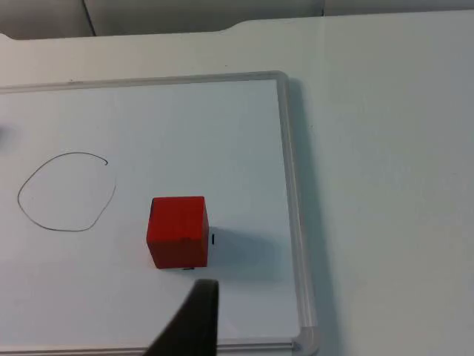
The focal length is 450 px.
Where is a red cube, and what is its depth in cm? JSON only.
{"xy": [177, 231], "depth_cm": 40.1}
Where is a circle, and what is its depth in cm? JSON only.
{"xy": [66, 190], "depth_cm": 51.3}
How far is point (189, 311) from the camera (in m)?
0.10
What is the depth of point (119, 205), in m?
0.49
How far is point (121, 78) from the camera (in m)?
0.65
